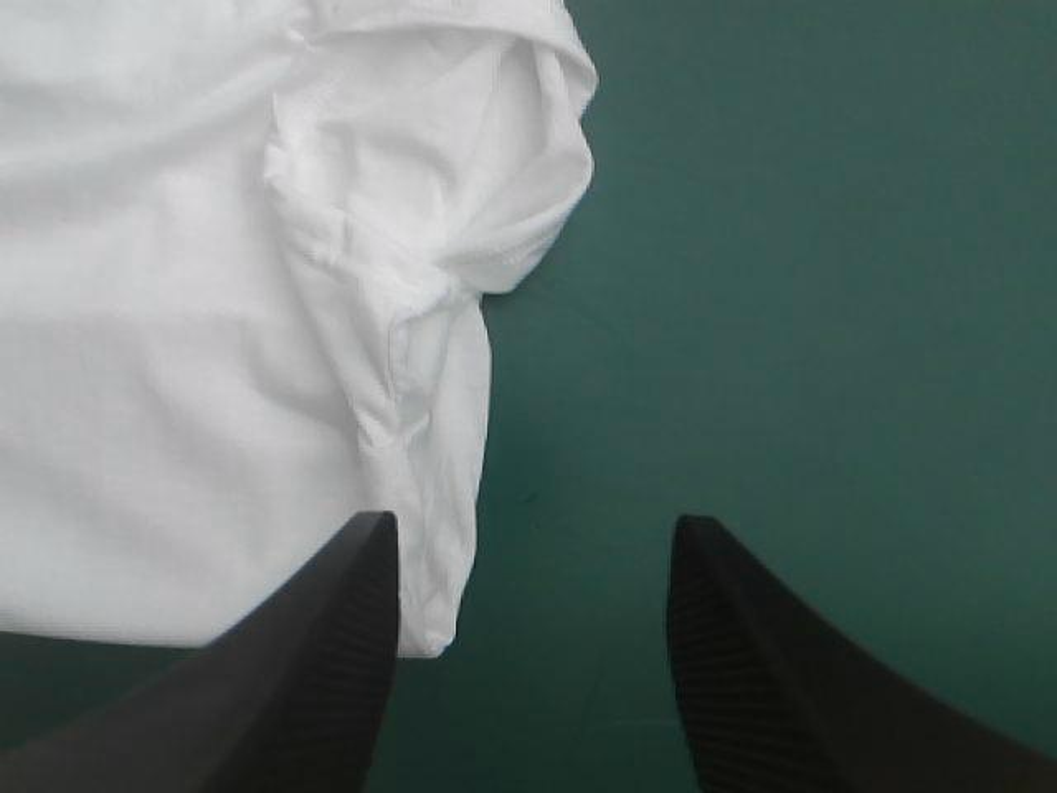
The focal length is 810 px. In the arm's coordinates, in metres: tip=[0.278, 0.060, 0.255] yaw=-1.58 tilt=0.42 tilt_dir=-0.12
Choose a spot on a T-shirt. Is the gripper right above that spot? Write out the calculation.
T-shirt: at (413, 496)
Where the gripper would land: (503, 473)
Offset right in the picture ≈ -0.032 m
Offset up in the picture ≈ -0.008 m
Picture right, in the arm's axes = (cos(yaw), sin(yaw)) = (cos(-1.58), sin(-1.58)) = (-0.009, -1.000)
Picture up, in the arm's axes = (-sin(yaw), cos(yaw)) = (1.000, -0.009)
Move = offset right · picture right + offset up · picture up = -0.032 · (-0.009, -1.000) + (-0.008) · (1.000, -0.009) = (-0.008, 0.032) m
Goal = tip + move = (0.278, 0.060) + (-0.008, 0.032) = (0.270, 0.092) m
Length of the move = √((-0.008)² + 0.032²) = 0.033 m
Lined up (within 0.02 m)? 0.033 ≥ 0.02, so no
